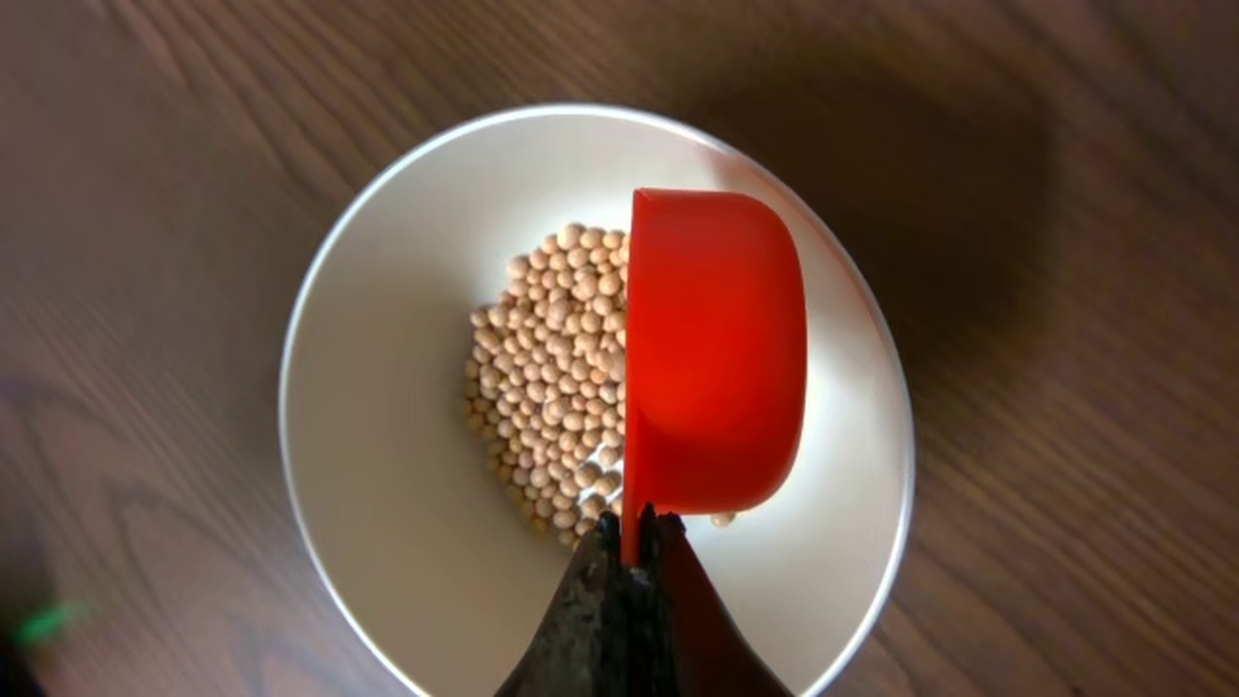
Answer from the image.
- How much jaw opening does the scoop require? I need it in cm.
- 2.9 cm
- Before I go further, how long is the scoop? I need it in cm.
- 5.5 cm
